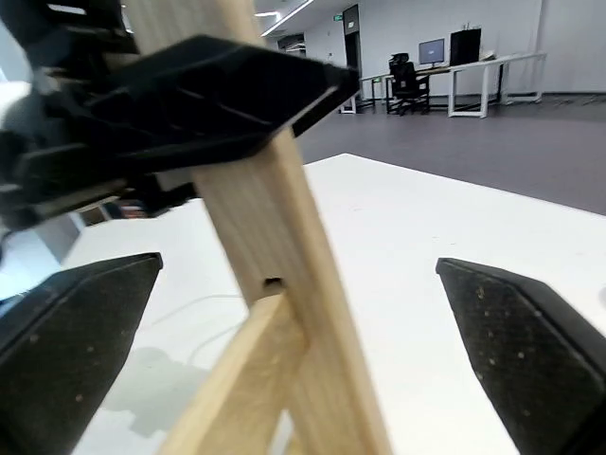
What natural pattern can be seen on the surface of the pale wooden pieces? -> wood grain
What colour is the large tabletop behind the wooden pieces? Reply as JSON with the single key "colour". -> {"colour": "white"}
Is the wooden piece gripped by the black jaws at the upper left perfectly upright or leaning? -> leaning
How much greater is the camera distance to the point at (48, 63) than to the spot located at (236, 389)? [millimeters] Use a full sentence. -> Relative to the camera, the point at (48, 63) is deeper than the spot located at (236, 389) by 26 millimetres.
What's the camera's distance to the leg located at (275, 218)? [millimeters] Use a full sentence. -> The leg located at (275, 218) is at a depth of 92 millimetres.
